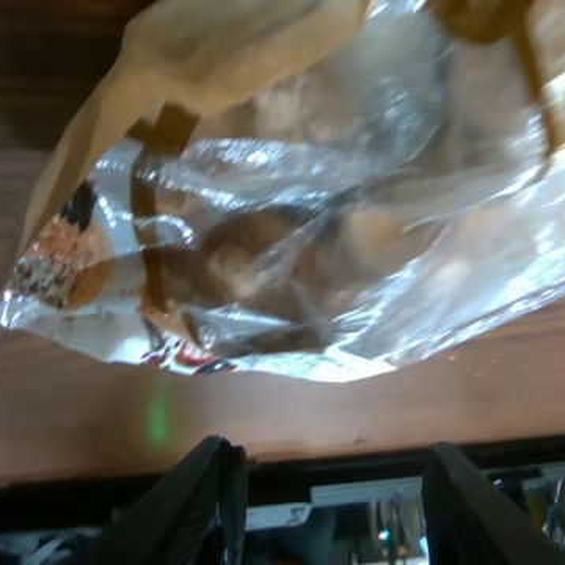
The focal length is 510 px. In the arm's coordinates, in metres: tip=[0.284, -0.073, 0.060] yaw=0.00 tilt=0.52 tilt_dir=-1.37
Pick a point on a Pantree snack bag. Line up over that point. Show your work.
Pantree snack bag: at (322, 218)
Spot straight below the gripper: (310, 328)
Error right in the image ≈ 0.004 m
Error up in the image ≈ 0.018 m
Image right, in the arm's axes = (cos(yaw), sin(yaw)) = (cos(0.00), sin(0.00)) = (1.000, 0.000)
Image up, in the arm's axes = (-sin(yaw), cos(yaw)) = (0.000, 1.000)
Move = error right × image right + error up × image up = 0.004 × (1.000, 0.000) + 0.018 × (0.000, 1.000) = (0.004, 0.018) m
Target = tip + move = (0.284, -0.073) + (0.004, 0.018) = (0.288, -0.055) m
Length of the move = √(0.004² + 0.018²) = 0.018 m
Lined up already (within 0.02 m)? 0.018 < 0.02, so yes
